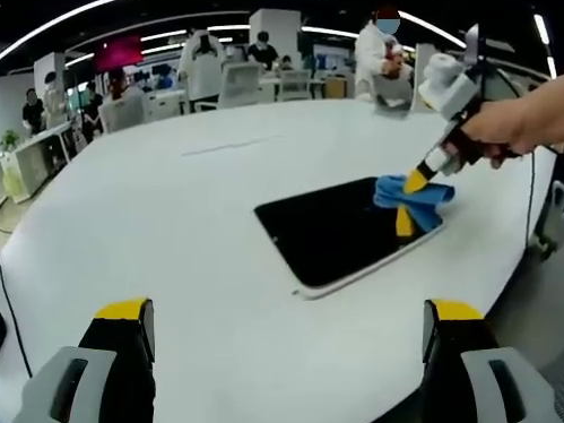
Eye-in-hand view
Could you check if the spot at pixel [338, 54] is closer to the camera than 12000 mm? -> Yep.
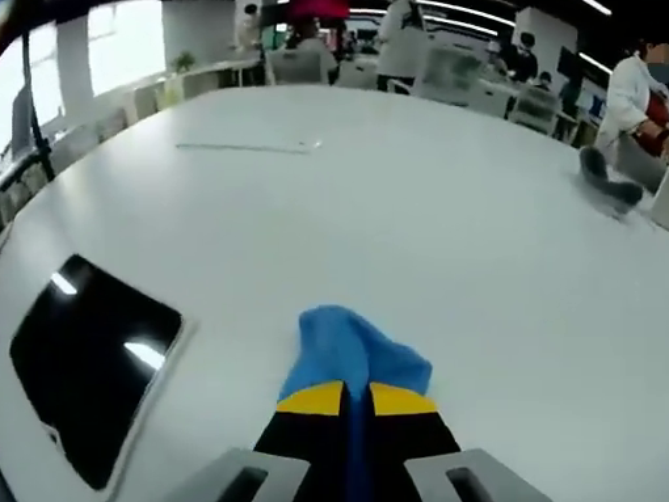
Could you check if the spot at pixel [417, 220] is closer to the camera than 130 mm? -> Nope.
